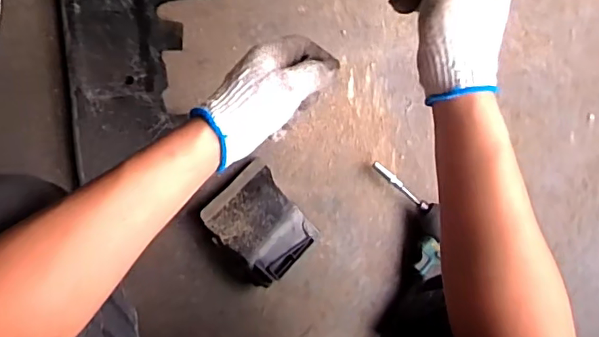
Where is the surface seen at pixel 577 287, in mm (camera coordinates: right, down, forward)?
(441, 189, 825)

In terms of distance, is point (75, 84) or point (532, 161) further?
point (532, 161)

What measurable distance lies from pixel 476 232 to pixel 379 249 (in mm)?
379

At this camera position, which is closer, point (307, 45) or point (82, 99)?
point (307, 45)

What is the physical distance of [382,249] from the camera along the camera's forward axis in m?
0.763

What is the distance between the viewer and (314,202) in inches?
29.71

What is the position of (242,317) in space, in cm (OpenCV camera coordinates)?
(-8.2, 21.2, 74.3)

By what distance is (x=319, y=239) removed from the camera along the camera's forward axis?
75.8 cm

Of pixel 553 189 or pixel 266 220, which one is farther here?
pixel 553 189

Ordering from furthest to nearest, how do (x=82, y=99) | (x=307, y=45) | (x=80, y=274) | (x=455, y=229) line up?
(x=82, y=99) > (x=307, y=45) > (x=455, y=229) > (x=80, y=274)

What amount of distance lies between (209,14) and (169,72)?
0.331 ft

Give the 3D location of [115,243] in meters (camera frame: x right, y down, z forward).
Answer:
(-0.134, 0.054, 0.378)

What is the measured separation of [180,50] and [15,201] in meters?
0.365

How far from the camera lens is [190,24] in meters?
0.724

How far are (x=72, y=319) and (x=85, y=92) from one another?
39.7cm

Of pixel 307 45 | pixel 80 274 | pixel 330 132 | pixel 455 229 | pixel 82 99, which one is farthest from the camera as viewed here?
pixel 330 132

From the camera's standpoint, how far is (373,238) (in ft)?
2.502

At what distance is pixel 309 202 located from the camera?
0.754 meters

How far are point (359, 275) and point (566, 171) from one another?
36.3 centimetres

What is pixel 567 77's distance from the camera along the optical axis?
0.805 meters

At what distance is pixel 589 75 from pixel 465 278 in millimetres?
565

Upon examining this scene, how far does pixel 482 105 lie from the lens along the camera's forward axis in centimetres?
37.2

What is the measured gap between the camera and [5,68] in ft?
2.261
